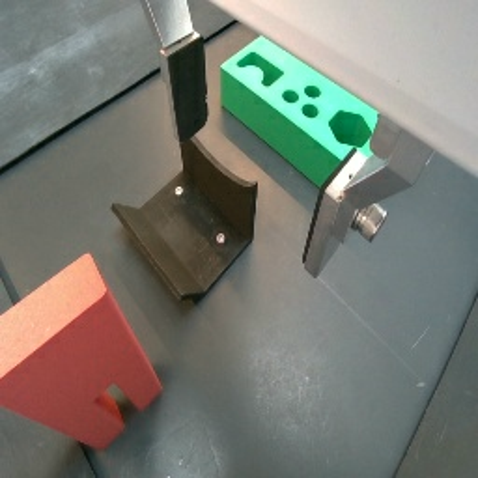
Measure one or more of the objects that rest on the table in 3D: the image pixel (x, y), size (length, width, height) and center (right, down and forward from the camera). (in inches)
- black plastic bracket: [202, 221], [4.6, 4.1, 2.3], [-2.4, -0.7, 12.6] in

